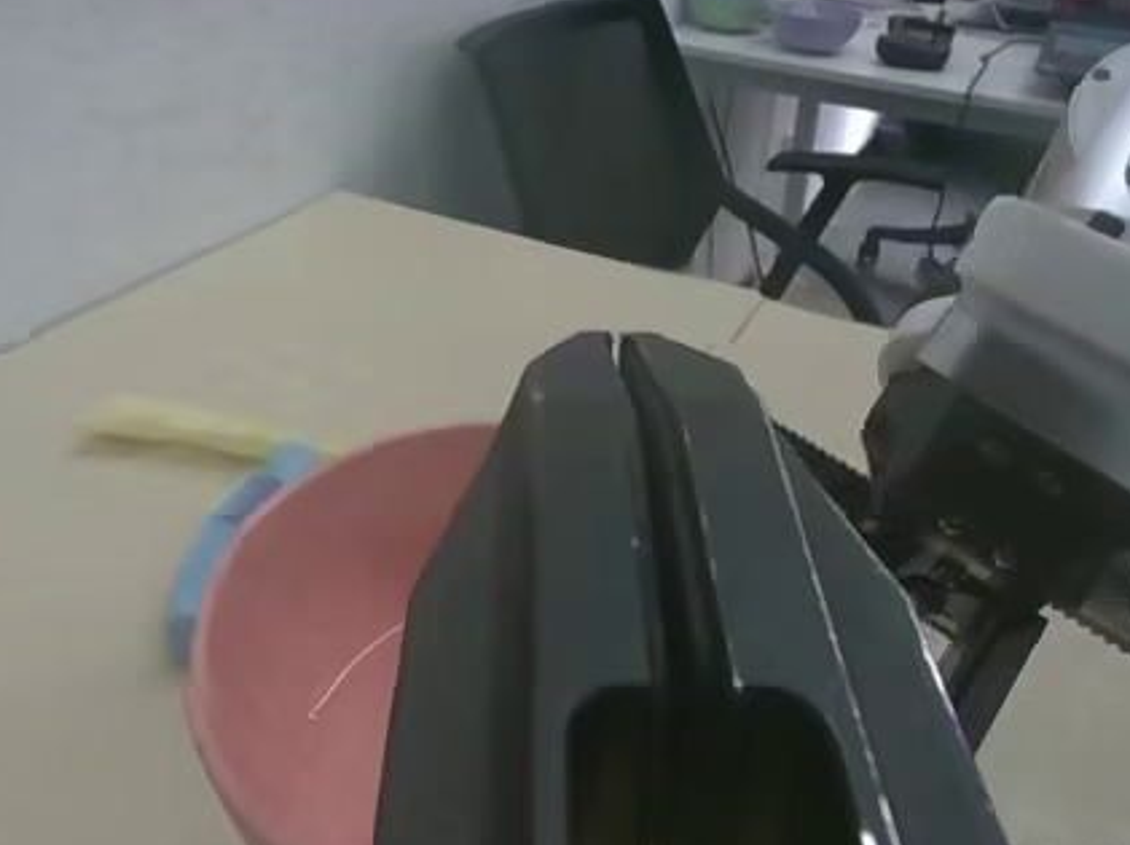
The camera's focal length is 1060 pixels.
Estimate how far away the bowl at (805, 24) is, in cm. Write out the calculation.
Physical size ≈ 9.7 cm
Endpoints: (773, 22), (856, 28)
Apparent size = √((856 − 773)² + (28 − 22)²) = 83 px
Depth = focal length × physical size ÷ apparent size = 1060 × 9.7 ÷ 83 = 123.9 cm
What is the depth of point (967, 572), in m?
0.192
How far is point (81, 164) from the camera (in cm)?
65.8
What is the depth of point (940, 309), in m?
0.204
